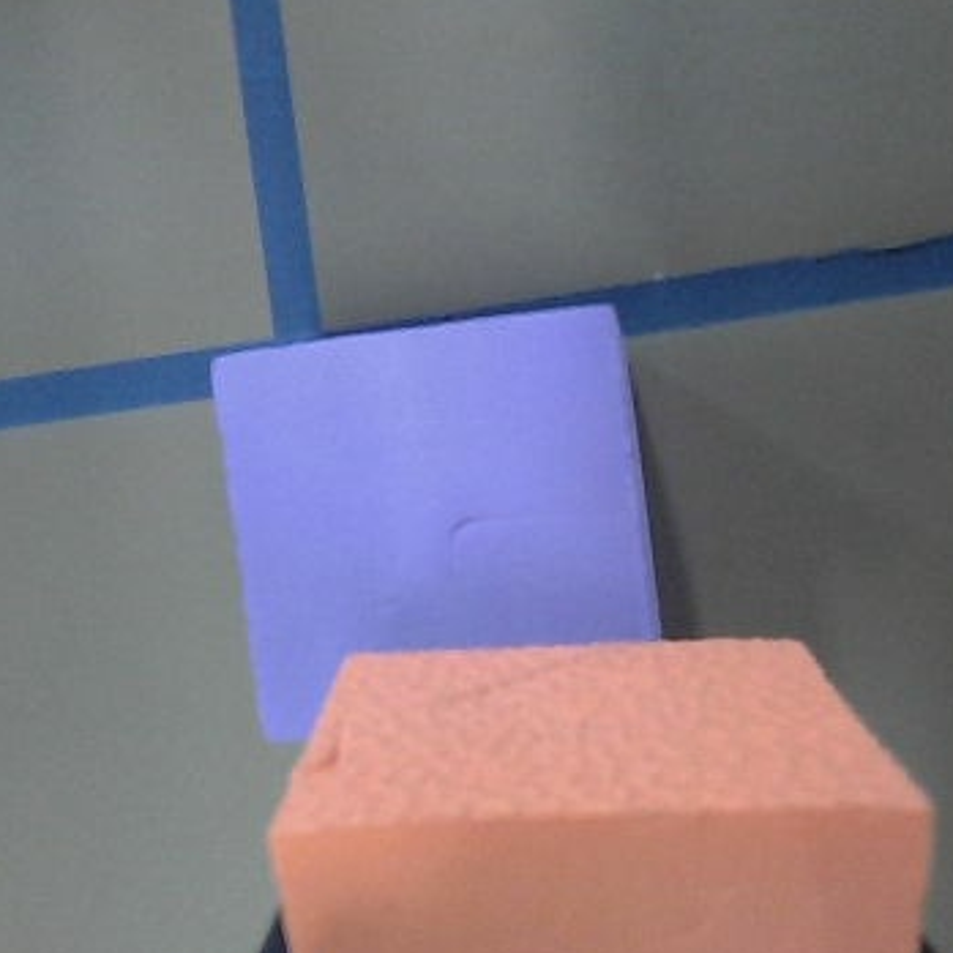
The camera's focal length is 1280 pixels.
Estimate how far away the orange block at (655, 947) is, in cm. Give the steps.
Actual size ~ 5.5 cm
Edges: (290, 947), (916, 947)
Size in pixels = 916 - 290 = 626 px
Distance = focal length * actual size / size in pixels = 1280 * 5.5 / 626 = 11.2 cm
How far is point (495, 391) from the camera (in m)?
0.186
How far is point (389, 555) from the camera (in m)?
0.190
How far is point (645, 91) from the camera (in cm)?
23.9
